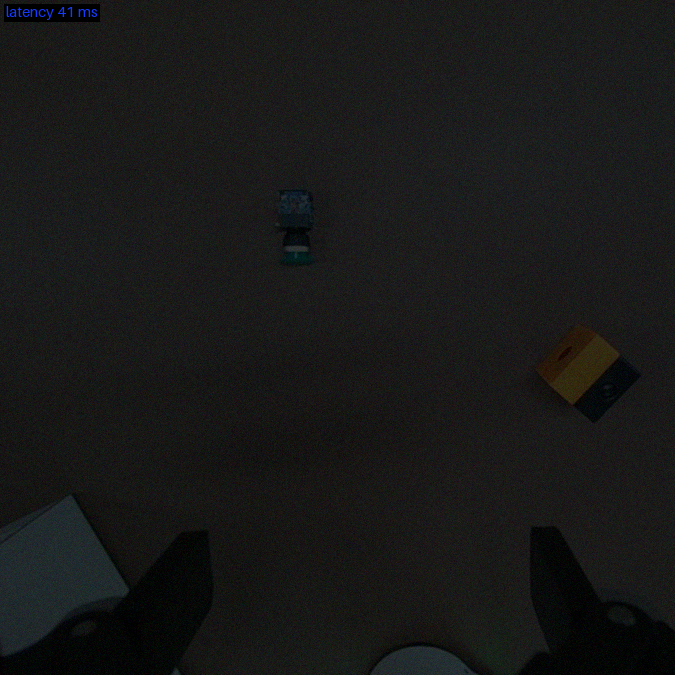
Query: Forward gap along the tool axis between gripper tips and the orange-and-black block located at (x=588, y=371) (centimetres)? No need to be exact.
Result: 39 centimeters
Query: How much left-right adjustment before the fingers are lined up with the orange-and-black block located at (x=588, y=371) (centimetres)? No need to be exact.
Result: Right 20 centimeters
